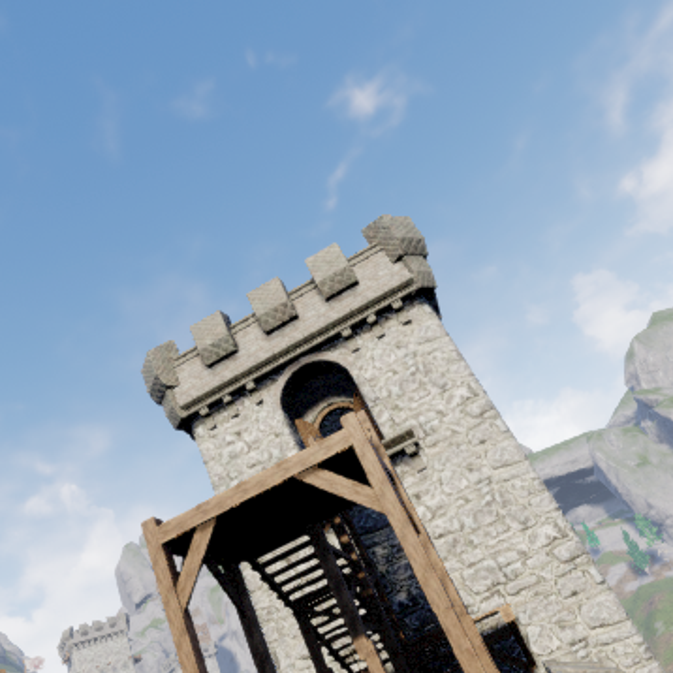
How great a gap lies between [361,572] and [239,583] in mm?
3177

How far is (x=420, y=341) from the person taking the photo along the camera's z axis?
21263 millimetres

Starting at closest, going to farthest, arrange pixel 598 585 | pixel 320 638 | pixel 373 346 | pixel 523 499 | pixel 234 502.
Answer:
1. pixel 234 502
2. pixel 320 638
3. pixel 598 585
4. pixel 523 499
5. pixel 373 346

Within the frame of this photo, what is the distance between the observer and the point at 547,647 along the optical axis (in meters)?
16.2

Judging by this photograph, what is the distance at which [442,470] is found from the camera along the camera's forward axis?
62.5 feet

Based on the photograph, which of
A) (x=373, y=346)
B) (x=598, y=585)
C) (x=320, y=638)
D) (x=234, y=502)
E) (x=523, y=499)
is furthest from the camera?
(x=373, y=346)

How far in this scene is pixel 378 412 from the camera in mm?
20248

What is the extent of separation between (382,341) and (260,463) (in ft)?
20.0

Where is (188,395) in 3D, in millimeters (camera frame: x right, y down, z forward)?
(-5647, 2316, 22166)

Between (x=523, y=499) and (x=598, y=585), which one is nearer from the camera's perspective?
(x=598, y=585)

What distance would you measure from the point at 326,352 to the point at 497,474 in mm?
7235

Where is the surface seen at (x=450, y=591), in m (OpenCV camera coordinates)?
(2.06, 4.73, 10.86)

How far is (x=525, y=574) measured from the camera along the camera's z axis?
17.1 metres

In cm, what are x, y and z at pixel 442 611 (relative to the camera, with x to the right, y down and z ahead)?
(144, 382, 808)

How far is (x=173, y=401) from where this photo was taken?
2211 cm

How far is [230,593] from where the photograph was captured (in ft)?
37.2

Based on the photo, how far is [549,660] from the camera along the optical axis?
15.6 m

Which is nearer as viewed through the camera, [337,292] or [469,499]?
[469,499]

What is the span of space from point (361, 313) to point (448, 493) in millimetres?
7030

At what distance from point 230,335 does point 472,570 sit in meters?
11.6

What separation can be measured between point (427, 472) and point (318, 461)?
10.4m

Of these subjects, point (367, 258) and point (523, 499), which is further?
point (367, 258)

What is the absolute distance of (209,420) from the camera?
861 inches
